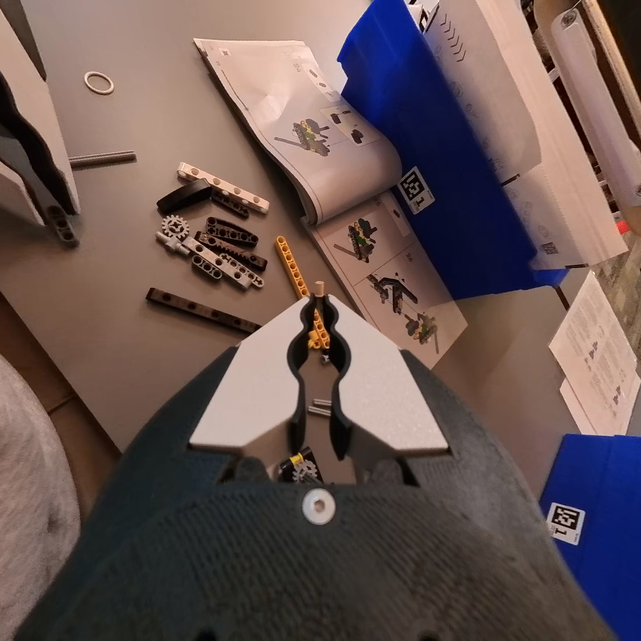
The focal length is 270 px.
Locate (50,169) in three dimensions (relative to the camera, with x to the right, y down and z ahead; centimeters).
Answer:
(-14.7, -8.2, 14.7)

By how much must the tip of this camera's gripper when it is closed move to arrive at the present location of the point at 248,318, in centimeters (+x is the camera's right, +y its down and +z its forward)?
(-5.6, 1.3, 5.7)

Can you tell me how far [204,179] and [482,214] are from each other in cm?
23.9

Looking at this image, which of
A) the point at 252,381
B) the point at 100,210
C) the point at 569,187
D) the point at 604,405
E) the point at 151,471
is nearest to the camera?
the point at 151,471

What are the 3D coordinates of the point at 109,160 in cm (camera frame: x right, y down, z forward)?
(-14.6, -11.0, 18.5)

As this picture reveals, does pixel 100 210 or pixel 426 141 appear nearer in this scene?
pixel 100 210

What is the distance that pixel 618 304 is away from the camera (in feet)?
8.045

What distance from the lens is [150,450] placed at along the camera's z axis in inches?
2.47

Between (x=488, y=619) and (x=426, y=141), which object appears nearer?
(x=488, y=619)

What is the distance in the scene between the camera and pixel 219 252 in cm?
20.8

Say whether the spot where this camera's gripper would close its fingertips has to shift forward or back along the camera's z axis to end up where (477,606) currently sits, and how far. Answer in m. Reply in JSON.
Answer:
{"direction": "back", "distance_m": 0.113}

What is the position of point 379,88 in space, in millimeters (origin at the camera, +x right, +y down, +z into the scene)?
(57, -222, 257)

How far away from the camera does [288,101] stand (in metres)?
0.259

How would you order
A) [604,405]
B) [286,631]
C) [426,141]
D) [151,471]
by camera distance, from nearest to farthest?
[286,631], [151,471], [426,141], [604,405]

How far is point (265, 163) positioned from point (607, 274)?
3.498 m

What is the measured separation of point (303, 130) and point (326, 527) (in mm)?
294

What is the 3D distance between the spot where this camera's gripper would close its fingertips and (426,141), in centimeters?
20.6

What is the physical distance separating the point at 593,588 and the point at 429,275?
32.0cm

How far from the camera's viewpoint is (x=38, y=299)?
156mm

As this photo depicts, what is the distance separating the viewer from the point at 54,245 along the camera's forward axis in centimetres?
16.4

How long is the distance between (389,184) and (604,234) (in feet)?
0.591

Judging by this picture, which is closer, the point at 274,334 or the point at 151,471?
the point at 151,471

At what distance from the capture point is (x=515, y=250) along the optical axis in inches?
9.46

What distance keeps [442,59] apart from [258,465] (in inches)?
12.14

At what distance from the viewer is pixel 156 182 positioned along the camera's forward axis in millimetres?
198

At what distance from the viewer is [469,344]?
326mm

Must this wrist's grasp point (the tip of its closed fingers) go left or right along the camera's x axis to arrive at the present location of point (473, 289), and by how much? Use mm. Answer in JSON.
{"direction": "right", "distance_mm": 168}
